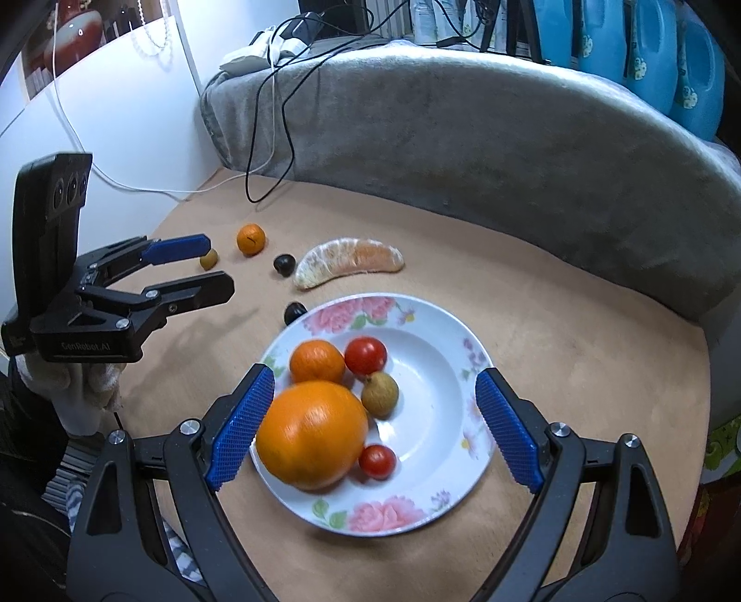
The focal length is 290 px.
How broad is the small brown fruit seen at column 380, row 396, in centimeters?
2.6 centimeters

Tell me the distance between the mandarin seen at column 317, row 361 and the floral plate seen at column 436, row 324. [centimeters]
9.1 centimeters

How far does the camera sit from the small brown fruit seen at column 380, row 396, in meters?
0.182 meters

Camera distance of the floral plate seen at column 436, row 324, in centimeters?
21.2 centimeters

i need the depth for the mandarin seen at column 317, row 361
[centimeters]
19.1 centimeters

